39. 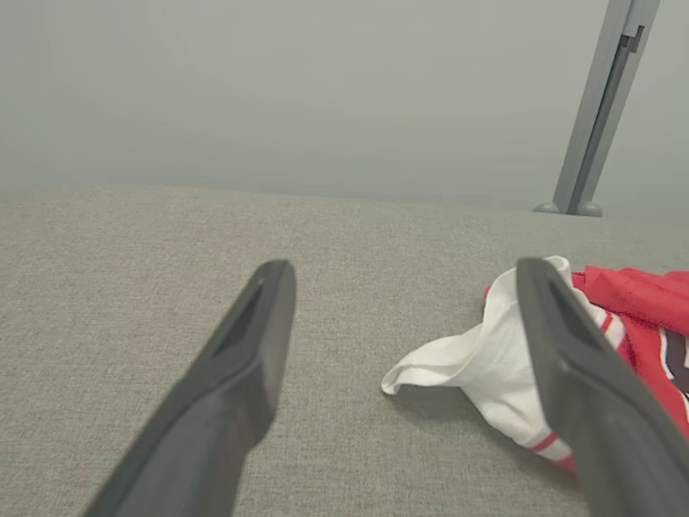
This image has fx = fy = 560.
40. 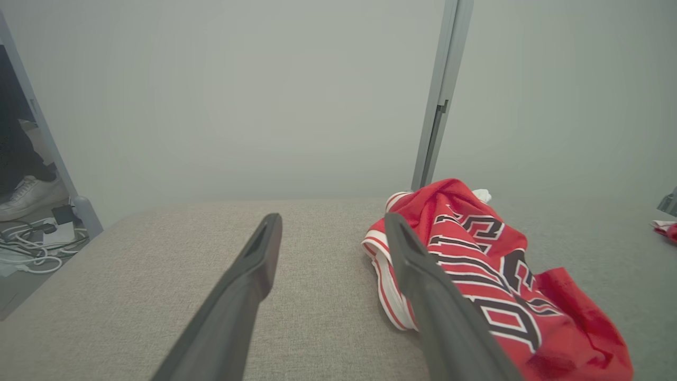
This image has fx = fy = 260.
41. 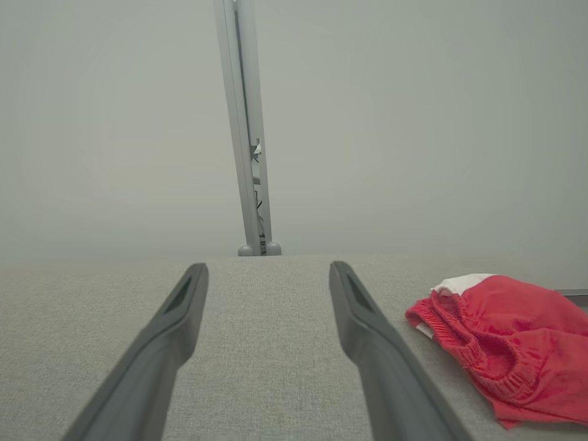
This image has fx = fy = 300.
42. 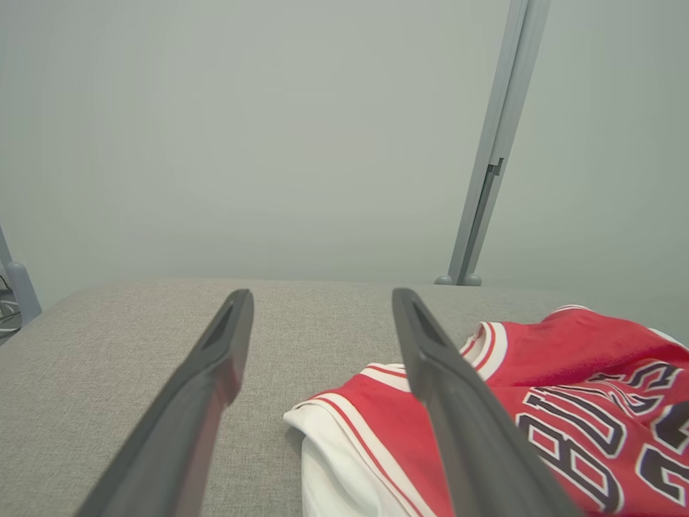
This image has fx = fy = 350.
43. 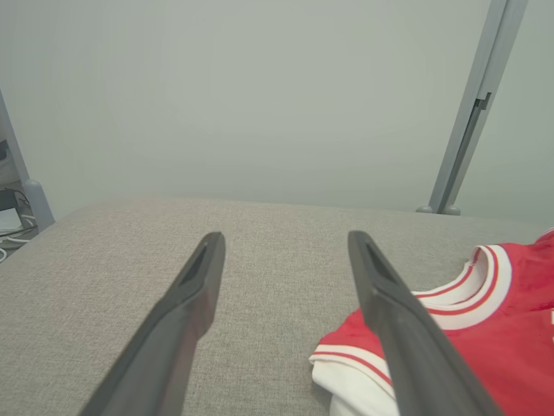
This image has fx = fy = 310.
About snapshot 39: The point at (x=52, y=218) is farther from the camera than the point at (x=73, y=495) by 20.5 centimetres.
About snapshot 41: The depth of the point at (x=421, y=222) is 76.4 centimetres.
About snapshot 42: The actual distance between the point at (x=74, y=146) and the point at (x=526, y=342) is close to 79.4 centimetres.
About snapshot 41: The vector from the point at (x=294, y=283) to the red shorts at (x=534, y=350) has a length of 23.9 centimetres.
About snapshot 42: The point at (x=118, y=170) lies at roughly 66.6 centimetres from the camera.
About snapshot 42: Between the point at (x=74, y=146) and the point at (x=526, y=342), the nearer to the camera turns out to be the point at (x=526, y=342).
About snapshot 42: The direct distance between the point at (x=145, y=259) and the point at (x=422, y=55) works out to 67.9 centimetres.
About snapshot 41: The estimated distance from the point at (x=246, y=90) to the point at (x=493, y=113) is 51.0 centimetres.
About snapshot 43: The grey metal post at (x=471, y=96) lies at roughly 61.7 centimetres from the camera.
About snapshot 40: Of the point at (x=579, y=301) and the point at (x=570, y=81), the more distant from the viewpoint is the point at (x=570, y=81).
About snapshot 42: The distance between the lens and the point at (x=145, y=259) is 74.6 centimetres.
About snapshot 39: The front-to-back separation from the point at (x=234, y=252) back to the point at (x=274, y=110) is 34.0 centimetres.
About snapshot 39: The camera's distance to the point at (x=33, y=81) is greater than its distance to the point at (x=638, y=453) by 68.0 centimetres.
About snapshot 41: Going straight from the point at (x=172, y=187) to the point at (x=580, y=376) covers 72.6 centimetres.
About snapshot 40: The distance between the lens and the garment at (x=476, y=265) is 18.7 centimetres.
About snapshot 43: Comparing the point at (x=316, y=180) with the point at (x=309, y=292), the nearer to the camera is the point at (x=309, y=292).
